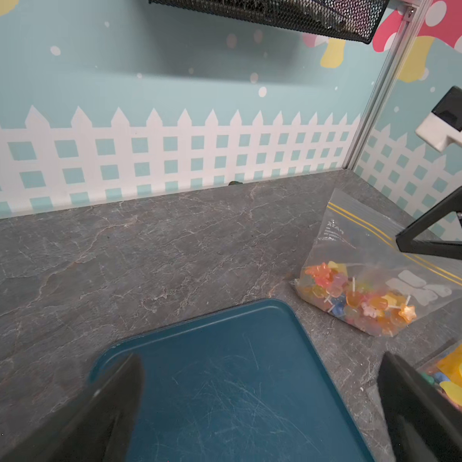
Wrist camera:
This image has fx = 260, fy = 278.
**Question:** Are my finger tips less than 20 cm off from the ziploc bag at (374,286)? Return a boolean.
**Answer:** false

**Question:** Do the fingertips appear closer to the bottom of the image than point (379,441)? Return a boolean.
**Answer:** false

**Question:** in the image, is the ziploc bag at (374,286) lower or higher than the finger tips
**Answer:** higher

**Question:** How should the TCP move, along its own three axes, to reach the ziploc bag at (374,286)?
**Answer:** 15.1 cm right, 13.3 cm down and 20.4 cm forward

